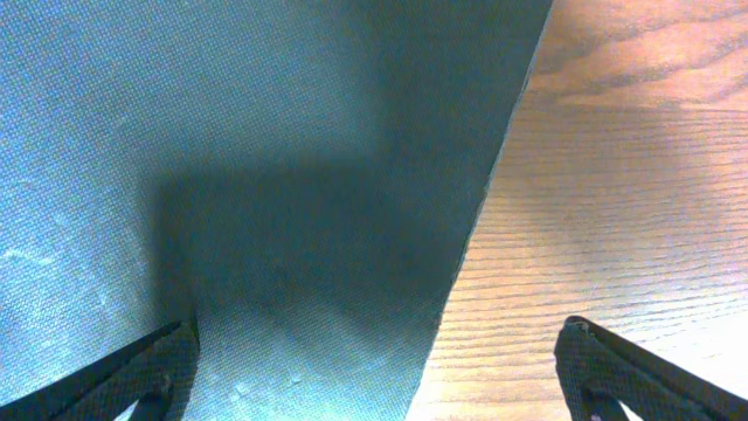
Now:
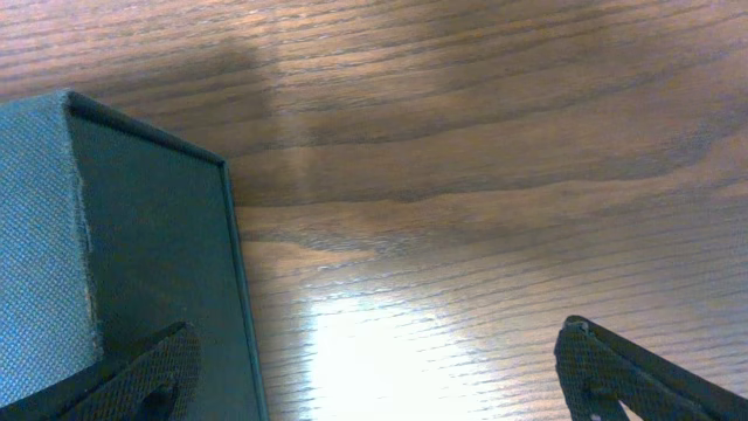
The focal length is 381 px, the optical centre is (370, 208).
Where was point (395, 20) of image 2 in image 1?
out of view
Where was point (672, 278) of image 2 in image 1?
[518, 158]
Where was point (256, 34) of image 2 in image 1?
out of view
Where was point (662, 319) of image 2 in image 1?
[504, 187]
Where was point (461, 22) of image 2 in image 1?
out of view
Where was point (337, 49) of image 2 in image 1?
out of view
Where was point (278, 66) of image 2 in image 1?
out of view
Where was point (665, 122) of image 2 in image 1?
[540, 37]
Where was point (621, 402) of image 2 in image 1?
on the gripper
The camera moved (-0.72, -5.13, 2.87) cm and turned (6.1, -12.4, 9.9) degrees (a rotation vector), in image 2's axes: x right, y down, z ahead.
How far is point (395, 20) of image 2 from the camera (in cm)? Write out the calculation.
In image 1: out of view, so can't triangulate
Depth ≈ 16.6 cm
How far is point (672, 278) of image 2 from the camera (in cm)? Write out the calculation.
In image 1: (518, 158)
Lens distortion: small
Corrected for the turn = (518, 158) rotated by (-6.1, 12.4, -9.9) degrees = (611, 161)
Parallax in y = 161 − 278 = -117 px
Pixels from centre = 161 − 208 = -47 px
Depth = (focal length × move down − pixels from centre × move ahead) / parallax = (381 × (-5.13) − (-47) × 2.87) / (-117) = (-1954.53 − (-134.89)) / (-117) = -1819.64 / (-117) = 15.6 cm
